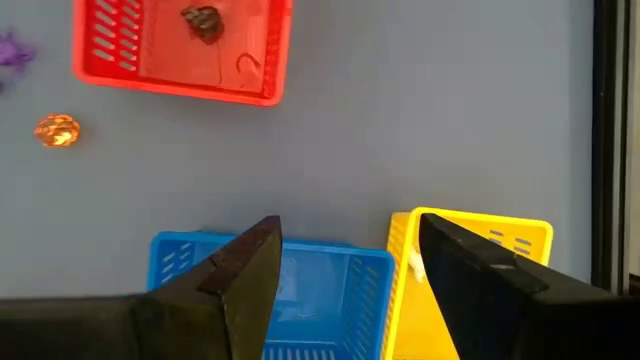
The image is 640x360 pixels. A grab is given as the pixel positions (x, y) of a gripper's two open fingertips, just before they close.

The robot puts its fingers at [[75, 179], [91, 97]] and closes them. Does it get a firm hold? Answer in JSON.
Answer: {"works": false, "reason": "slips"}

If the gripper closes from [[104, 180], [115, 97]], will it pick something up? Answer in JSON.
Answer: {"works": false, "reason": "misses"}

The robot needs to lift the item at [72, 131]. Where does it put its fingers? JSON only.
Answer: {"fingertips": [[30, 122], [95, 138]]}

